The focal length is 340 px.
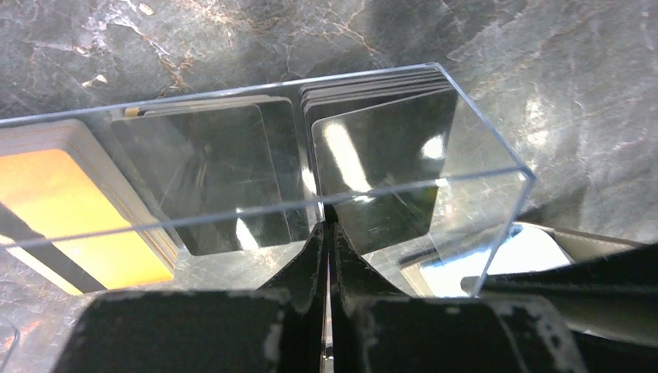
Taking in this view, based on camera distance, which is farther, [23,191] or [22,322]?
[22,322]

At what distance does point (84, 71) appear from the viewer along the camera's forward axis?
114mm

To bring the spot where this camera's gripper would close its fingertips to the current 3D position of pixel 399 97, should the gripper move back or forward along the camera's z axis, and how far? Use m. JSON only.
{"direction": "back", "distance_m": 0.020}

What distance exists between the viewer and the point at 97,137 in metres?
0.126

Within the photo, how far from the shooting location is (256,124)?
0.130 metres

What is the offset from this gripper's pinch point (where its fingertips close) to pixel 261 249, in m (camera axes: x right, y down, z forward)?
(-0.041, 0.018, 0.051)

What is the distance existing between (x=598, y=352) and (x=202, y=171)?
0.464 ft

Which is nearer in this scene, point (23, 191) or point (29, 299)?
point (23, 191)

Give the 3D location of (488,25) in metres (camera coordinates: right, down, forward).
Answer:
(0.056, -0.059, 0.121)

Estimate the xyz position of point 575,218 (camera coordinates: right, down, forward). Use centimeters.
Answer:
(15.9, 2.0, 22.0)

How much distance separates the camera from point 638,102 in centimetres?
15.6

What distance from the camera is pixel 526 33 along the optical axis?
0.409ft

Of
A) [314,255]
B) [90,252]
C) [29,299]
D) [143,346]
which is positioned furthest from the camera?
[29,299]

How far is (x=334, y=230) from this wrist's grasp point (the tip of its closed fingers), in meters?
0.015

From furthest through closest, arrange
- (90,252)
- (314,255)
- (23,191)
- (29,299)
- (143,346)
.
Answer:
(29,299)
(90,252)
(23,191)
(314,255)
(143,346)

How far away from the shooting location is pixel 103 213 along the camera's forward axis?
0.137 m

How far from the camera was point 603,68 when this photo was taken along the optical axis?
14.0 centimetres

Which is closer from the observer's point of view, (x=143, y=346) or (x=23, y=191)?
(x=143, y=346)

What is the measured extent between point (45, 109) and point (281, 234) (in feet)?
0.378

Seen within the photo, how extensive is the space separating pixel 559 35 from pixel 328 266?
0.402ft

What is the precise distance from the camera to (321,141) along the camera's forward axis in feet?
0.439

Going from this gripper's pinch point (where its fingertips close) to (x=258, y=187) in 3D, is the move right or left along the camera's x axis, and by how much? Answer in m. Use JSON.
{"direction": "left", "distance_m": 0.030}

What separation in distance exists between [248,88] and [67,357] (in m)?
0.110

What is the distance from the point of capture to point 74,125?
0.123 metres

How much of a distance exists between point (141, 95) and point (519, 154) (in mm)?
172

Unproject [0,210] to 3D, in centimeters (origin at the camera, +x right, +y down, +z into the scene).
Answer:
(-13.1, 0.9, 13.0)

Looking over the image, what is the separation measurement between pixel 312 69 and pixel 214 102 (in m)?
0.039
